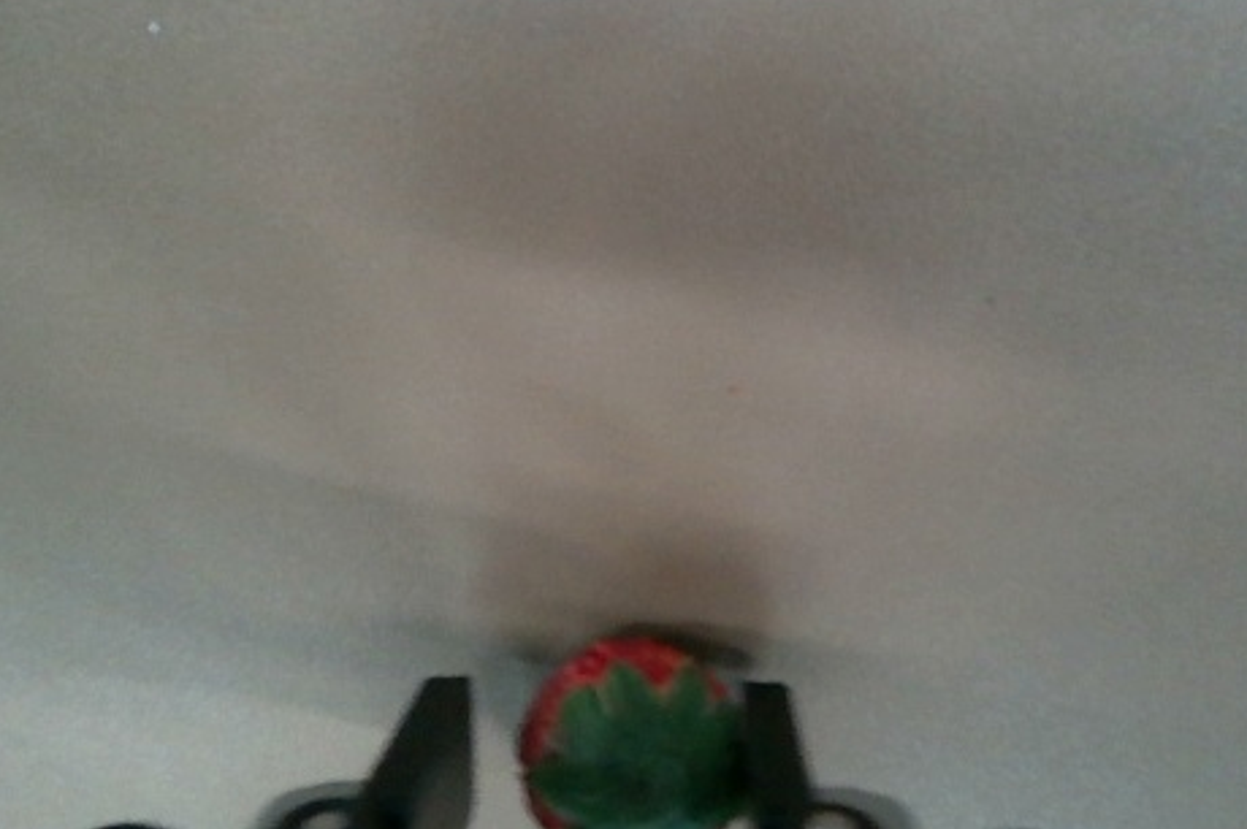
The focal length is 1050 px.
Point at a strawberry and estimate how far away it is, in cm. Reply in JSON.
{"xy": [627, 749], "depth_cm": 13.5}
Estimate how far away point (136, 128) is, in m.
0.122
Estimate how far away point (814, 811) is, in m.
0.119
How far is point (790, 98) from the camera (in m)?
0.118
